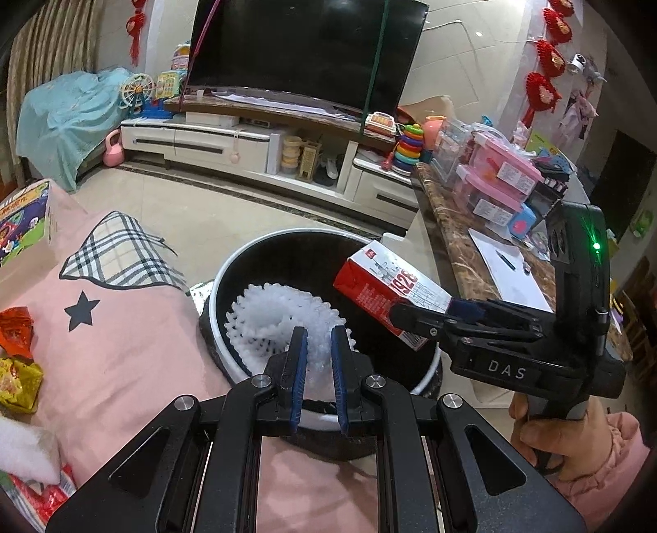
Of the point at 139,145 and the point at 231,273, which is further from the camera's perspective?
the point at 139,145

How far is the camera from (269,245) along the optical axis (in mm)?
254

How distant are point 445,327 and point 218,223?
3.529 ft

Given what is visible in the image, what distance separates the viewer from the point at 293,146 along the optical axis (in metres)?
1.106

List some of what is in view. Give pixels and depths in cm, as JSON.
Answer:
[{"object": "carton", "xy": [390, 289], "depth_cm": 17.6}, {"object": "bin", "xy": [230, 267], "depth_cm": 21.3}]

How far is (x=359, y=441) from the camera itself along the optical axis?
144mm

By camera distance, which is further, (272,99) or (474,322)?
(272,99)

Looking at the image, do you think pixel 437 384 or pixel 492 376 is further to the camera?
pixel 437 384

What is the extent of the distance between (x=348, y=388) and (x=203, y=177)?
1.469 meters

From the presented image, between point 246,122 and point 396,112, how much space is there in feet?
2.522

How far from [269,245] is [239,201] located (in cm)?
103.8

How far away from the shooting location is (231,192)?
4.002ft

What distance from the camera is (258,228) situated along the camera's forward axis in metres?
1.070

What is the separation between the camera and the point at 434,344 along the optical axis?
7.63 inches

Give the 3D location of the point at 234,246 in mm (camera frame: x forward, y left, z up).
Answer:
(979, 329, 97)

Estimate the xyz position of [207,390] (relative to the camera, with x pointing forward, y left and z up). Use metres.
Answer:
(0.154, 0.078, -0.085)

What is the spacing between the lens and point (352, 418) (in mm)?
65

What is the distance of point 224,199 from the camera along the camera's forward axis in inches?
46.27
